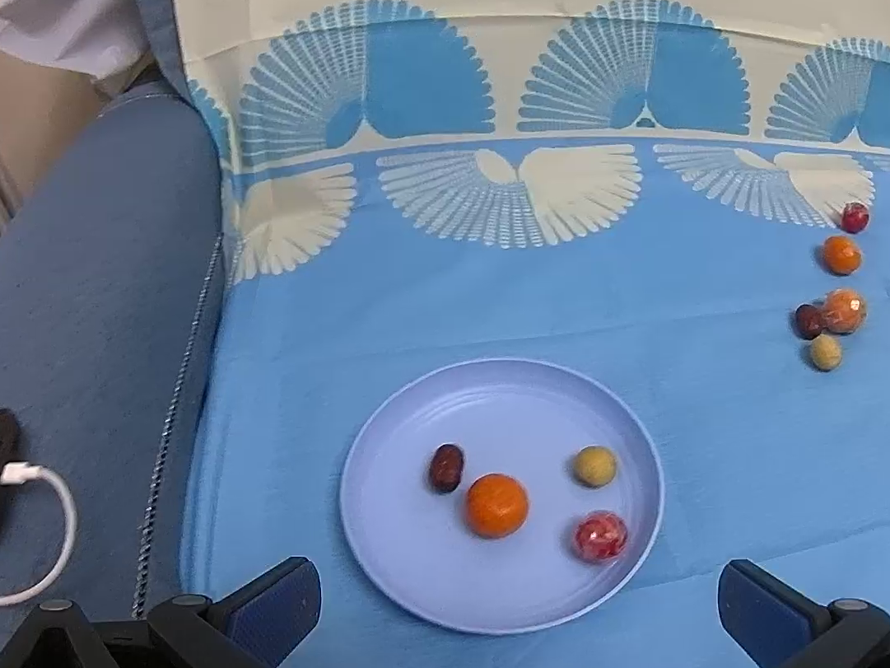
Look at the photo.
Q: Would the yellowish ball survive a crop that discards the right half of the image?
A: no
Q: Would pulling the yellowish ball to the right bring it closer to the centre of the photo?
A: no
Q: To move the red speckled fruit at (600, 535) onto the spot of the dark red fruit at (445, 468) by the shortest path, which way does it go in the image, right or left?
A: left
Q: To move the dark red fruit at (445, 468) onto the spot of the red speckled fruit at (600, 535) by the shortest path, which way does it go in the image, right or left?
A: right
